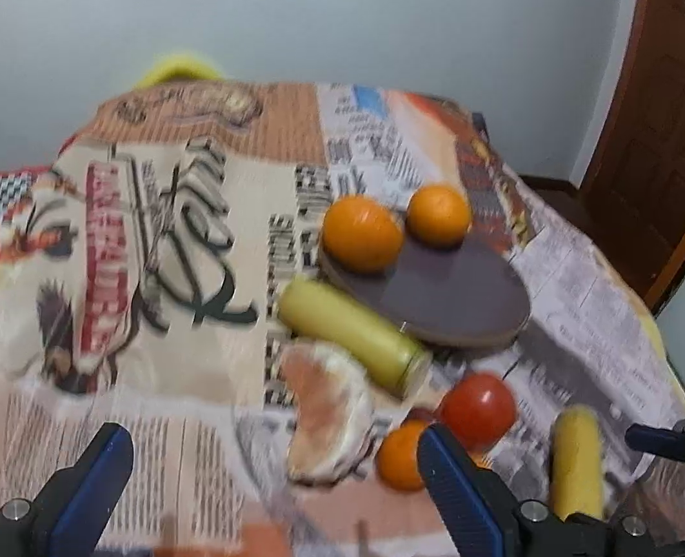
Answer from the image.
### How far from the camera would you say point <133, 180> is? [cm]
38.0 cm.

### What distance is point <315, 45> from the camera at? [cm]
120.9 cm.

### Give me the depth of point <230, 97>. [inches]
21.5 in.

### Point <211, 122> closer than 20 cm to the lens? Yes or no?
No.

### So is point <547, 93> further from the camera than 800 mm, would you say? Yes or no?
Yes.

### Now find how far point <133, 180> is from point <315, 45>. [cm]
109.6 cm.

